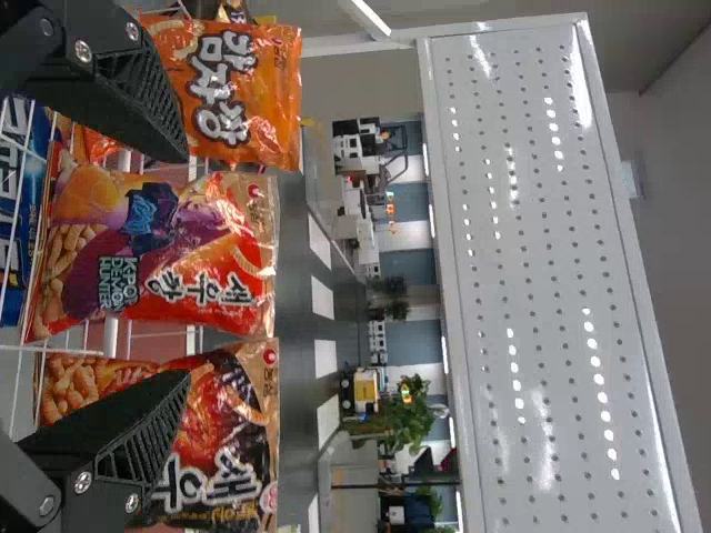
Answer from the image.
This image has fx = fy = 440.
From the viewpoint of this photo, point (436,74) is 18.9 inches away.
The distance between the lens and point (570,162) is 17.5 inches.
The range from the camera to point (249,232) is 16.5 inches.
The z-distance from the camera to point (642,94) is 91.3 inches.
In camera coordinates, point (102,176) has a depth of 14.7 inches.
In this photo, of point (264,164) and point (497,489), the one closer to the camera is point (497,489).
